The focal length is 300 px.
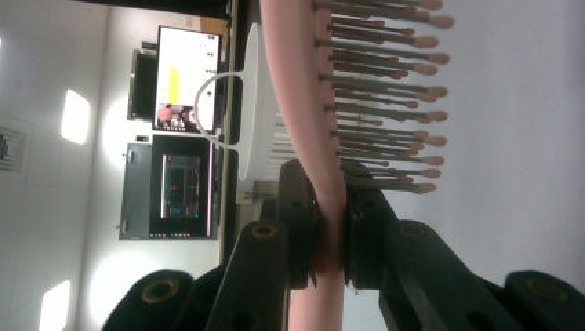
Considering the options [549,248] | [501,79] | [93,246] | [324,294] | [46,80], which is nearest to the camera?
[324,294]

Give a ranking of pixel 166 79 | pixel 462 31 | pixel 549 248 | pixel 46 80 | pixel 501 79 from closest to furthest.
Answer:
pixel 549 248 < pixel 501 79 < pixel 462 31 < pixel 166 79 < pixel 46 80

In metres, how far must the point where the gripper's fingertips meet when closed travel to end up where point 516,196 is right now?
0.094

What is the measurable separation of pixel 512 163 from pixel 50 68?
4.483 metres

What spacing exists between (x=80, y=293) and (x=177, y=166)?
3.477 m

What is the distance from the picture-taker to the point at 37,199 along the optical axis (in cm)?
322.7

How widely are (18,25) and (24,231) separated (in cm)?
210.1

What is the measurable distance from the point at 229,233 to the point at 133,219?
10.853 ft

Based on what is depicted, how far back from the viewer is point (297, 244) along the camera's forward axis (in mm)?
77

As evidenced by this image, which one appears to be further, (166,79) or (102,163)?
(102,163)

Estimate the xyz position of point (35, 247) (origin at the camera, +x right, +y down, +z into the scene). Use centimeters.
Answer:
(-278.4, 88.6, 320.6)

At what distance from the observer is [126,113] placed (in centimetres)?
409.8

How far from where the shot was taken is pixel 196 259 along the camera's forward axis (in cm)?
427.7

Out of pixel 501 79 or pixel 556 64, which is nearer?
pixel 556 64

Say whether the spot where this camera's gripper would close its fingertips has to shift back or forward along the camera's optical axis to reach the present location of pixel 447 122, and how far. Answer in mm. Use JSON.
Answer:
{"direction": "forward", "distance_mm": 63}

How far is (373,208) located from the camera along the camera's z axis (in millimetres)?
79

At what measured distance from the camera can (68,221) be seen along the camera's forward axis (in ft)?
11.987

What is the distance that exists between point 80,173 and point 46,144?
613 mm

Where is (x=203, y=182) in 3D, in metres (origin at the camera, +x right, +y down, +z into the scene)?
(-0.536, 0.103, 1.789)

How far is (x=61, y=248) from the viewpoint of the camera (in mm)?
3566

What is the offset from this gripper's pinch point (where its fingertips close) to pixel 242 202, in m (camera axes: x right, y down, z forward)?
(-0.257, 0.169, 1.339)

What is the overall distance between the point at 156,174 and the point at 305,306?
1.812 meters

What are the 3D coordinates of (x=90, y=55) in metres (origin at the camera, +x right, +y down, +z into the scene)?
(-2.676, -1.448, 3.917)

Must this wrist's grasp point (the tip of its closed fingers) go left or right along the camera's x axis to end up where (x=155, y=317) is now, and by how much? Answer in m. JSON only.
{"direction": "left", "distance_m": 0.034}

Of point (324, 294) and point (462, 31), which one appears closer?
point (324, 294)

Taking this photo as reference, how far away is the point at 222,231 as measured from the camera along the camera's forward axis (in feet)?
4.665

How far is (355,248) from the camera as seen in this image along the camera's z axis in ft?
0.258
